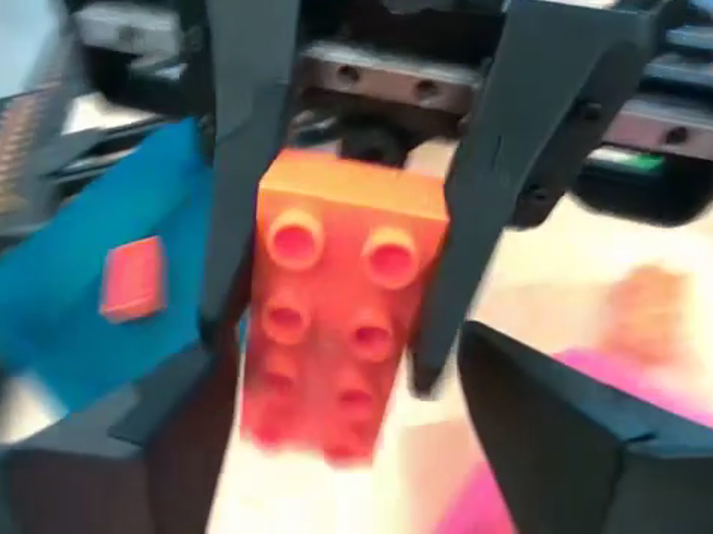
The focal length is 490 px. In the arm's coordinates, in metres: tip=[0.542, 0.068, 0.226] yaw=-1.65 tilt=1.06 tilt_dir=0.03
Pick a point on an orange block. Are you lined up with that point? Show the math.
Orange block: at (351, 216)
Going straight down, the gripper lands at: (349, 352)
Offset right in the picture ≈ 0.006 m
Offset up in the picture ≈ 0.002 m
Picture right, in the arm's axes = (cos(yaw), sin(yaw)) = (cos(-1.65), sin(-1.65)) = (-0.079, -0.997)
Picture up, in the arm's axes = (-sin(yaw), cos(yaw)) = (0.997, -0.079)
Move = offset right × picture right + offset up × picture up = 0.006 × (-0.079, -0.997) + 0.002 × (0.997, -0.079) = (0.002, -0.006) m
New position = tip + move = (0.542, 0.068) + (0.002, -0.006) = (0.544, 0.062) m
Distance to move = √(0.002² + (-0.006)²) = 0.006 m
Lined up (within 0.02 m)? 0.006 < 0.02, so yes
